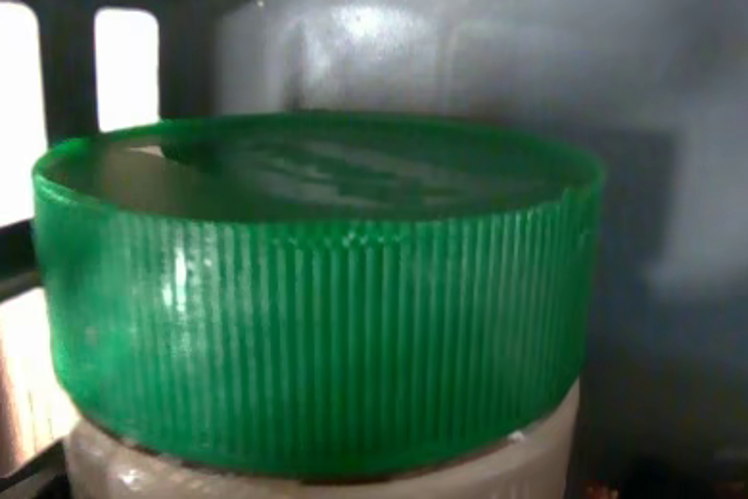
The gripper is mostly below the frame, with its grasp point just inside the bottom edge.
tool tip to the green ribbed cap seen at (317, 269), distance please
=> Around 54 millimeters to the green ribbed cap seen at (317, 269).
